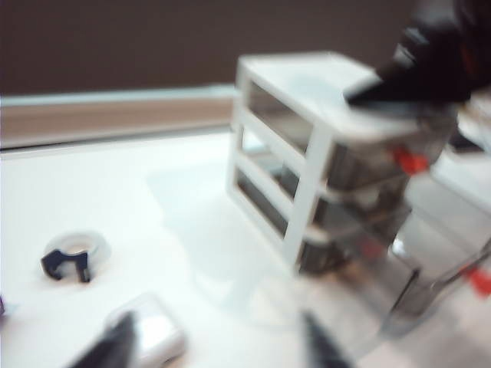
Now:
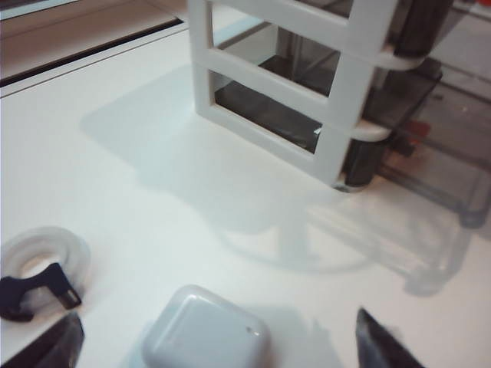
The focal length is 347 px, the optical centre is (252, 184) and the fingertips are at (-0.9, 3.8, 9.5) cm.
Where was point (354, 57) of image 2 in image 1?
[306, 182]
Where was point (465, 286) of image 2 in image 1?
out of view
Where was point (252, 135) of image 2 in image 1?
[251, 217]
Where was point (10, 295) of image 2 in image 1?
[54, 260]
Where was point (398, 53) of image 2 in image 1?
[329, 184]
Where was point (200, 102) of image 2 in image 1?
[227, 185]
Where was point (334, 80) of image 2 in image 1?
[296, 193]
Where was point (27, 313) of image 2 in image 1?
[58, 275]
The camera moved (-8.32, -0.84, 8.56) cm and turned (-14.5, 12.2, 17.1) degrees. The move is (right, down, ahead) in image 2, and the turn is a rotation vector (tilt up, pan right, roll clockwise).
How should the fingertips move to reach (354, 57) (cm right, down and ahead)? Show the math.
In image 1: (306, 182)
Lens distortion: small
Corrected for the turn = (306, 182) rotated by (14.5, -12.2, -17.1) degrees = (217, 88)
Shift in x = 217 − 354 = -137 px
Pixels from centre = 217 − 252 = -35 px
Depth = (focal length × move right − pixels from centre × move ahead) ÷ shift = (347 × (-8.32) − (-35) × 8.56) ÷ (-137) = (-2887.04 − (-299.6)) ÷ (-137) = -2587.44 ÷ (-137) = 18.9 cm
Right of the camera = (x − centre x) × depth ÷ focal length = (354 − 252) × 18.9 ÷ 347 = 5.6 cm
Down from the camera = (y − centre y) × depth ÷ focal length = (57 − 184) × 18.9 ÷ 347 = -6.9 cm
From the fingertips = (right, down, depth) − fingertips = (5.6, -6.9, 18.9) − (-0.9, 3.8, 9.5) = (6.5, -10.7, 9.4) cm
Would the fingertips close on that exact spot? no
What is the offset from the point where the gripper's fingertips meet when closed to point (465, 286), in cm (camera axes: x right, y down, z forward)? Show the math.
In image 1: out of view, so can't triangulate
Depth by eye ≈ 20.6 cm
Right of the camera = (x − centre x) × depth ÷ focal length = (465 − 252) × 20.6 ÷ 347 = 12.6 cm
Down from the camera = (y − centre y) × depth ÷ focal length = (286 − 184) × 20.6 ÷ 347 = 6.1 cm
From the fingertips = (right, down, depth) − fingertips = (12.6, 6.1, 20.6) − (-0.9, 3.8, 9.5) = (13.5, 2.3, 11.1) cm
Would the fingertips close on that exact spot? no
